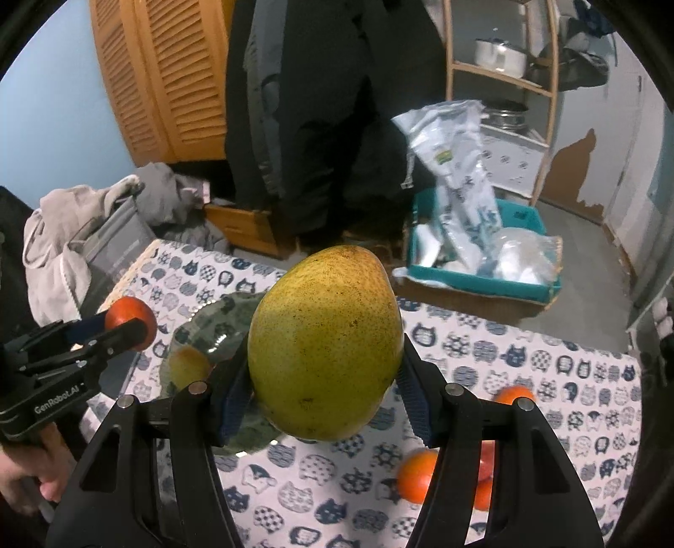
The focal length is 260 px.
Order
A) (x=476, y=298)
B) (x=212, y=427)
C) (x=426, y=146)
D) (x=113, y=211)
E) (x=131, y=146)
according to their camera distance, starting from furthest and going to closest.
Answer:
1. (x=131, y=146)
2. (x=113, y=211)
3. (x=476, y=298)
4. (x=426, y=146)
5. (x=212, y=427)

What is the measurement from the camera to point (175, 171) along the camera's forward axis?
2.863 feet

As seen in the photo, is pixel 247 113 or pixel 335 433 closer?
pixel 335 433

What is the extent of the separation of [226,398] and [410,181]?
1.568 ft

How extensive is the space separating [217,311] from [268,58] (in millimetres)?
499

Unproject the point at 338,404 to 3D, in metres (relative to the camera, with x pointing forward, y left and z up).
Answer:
(0.075, -0.004, -0.042)

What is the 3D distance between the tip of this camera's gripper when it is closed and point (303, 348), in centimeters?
5.7

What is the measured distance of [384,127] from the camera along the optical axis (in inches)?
17.84

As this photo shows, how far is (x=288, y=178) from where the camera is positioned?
528 millimetres

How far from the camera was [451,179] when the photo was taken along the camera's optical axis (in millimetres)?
414

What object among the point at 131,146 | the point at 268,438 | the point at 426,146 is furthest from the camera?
the point at 131,146

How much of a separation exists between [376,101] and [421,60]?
18.5 cm

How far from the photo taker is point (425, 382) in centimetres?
7.6

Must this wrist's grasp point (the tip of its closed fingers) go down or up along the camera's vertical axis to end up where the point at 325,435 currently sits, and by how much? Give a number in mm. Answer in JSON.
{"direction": "down", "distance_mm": 20}

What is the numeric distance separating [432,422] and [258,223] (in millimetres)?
876

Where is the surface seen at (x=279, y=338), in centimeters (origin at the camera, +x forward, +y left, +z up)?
(7.8, 1.4, -2.0)

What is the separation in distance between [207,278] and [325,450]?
37.3cm

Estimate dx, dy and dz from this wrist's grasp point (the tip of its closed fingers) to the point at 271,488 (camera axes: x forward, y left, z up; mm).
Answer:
(96, 66, -220)

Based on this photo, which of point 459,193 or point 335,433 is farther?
point 459,193

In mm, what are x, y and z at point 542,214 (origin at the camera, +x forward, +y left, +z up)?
(1064, -1224, 330)

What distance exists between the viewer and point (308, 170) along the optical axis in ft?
1.664

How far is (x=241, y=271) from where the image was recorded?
459mm

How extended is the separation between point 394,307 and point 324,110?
448mm

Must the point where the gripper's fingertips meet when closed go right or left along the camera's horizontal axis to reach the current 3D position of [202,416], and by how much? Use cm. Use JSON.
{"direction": "left", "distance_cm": 3.7}

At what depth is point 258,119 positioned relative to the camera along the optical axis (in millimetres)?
479

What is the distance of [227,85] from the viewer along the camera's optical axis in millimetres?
469

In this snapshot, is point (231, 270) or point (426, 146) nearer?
point (426, 146)
